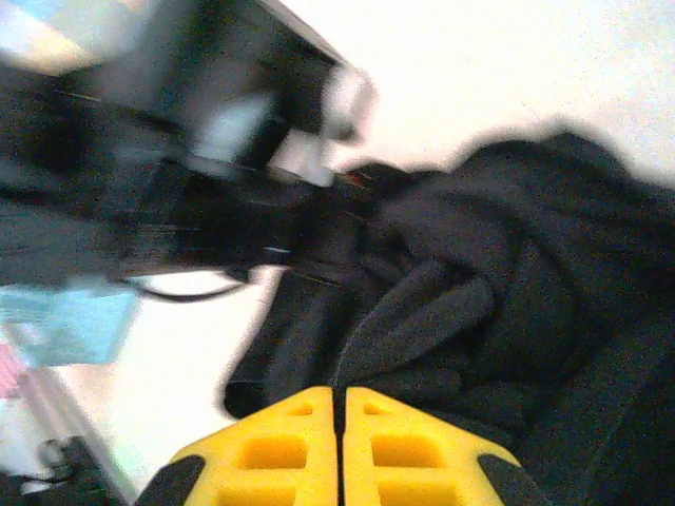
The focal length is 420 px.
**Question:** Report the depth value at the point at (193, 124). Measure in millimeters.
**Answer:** 141 millimeters.

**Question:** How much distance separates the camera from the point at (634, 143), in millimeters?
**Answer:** That's 247 millimeters.

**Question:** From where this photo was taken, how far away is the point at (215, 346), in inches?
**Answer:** I'd estimate 15.8 inches.

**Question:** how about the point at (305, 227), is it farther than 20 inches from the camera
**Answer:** no

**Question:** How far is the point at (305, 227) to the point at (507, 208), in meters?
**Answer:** Best guess: 0.105 meters.

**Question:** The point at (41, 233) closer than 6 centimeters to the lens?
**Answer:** no

